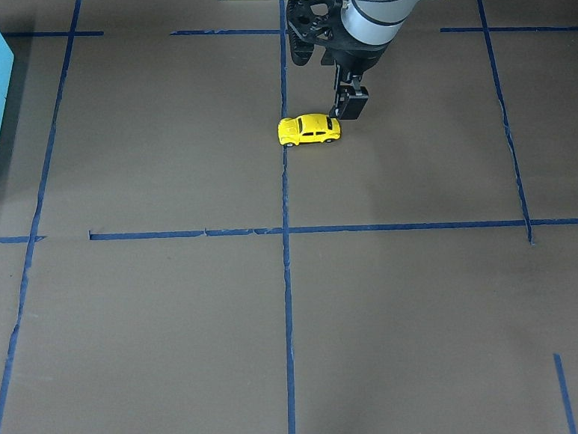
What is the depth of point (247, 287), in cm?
79.1
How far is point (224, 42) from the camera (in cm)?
97.7
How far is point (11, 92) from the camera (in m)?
0.914
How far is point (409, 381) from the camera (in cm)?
74.9
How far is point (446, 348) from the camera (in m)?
0.772
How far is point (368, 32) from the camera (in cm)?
60.3
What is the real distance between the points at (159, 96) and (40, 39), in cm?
26.5
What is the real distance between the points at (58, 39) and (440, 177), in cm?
74.7
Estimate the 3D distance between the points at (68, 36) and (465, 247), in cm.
81.3
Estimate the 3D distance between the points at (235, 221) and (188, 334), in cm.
18.3
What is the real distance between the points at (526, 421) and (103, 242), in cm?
68.2
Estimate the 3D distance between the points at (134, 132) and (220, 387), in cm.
44.2
